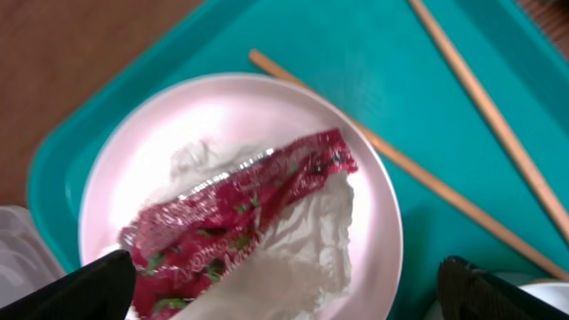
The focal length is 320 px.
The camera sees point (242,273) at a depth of 17.6 centimetres.
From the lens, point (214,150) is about 19.8 centimetres away.
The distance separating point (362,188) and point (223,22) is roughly 13.3 centimetres.
